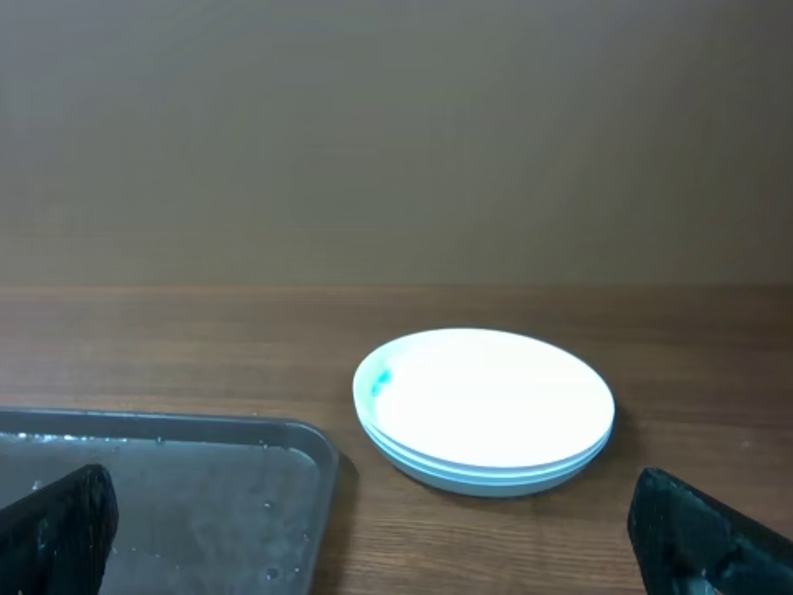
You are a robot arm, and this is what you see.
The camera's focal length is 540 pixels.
Quick check: fingertips to the small black tray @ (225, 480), along the approach axis, how far? [m] Answer: 0.199 m
Is the small black tray leftward or rightward of the gripper? Answer: Left
